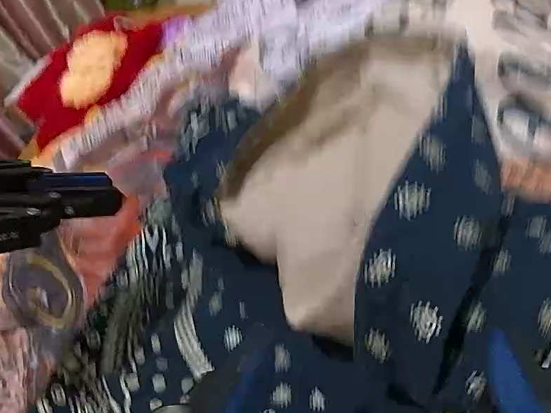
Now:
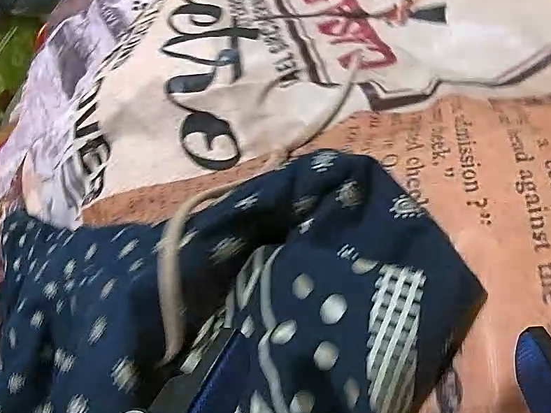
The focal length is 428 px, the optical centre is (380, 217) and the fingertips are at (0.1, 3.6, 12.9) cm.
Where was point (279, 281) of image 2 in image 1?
out of view
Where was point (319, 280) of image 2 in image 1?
out of view
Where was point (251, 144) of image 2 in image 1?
out of view
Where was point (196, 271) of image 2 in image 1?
out of view
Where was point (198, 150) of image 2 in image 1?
[518, 132]
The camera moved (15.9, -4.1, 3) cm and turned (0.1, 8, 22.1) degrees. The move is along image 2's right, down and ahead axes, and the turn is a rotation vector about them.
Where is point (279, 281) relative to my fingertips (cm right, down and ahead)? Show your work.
Match in image 1: out of view, so can't triangulate
Depth ≈ 15.9 cm
Right of the camera ≈ -3.9 cm
Down from the camera ≈ 2.5 cm
From the fingertips = (right, down, depth) − fingertips = (-3.9, 2.5, 15.9) − (0.1, 3.6, 12.9) = (-4.0, -1.1, 3.0) cm
Between the fingers? no
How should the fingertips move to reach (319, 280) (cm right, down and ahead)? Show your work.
Match in image 1: out of view, so can't triangulate
Depth ≈ 15.1 cm
Right of the camera = (x − centre x) × depth / focal length = (319 − 380) × 15.1 / 428 = -2.2 cm
Down from the camera = (y − centre y) × depth / focal length = (280 − 217) × 15.1 / 428 = 2.2 cm
From the fingertips = (right, down, depth) − fingertips = (-2.2, 2.2, 15.1) − (0.1, 3.6, 12.9) = (-2.3, -1.4, 2.2) cm
Between the fingers? no
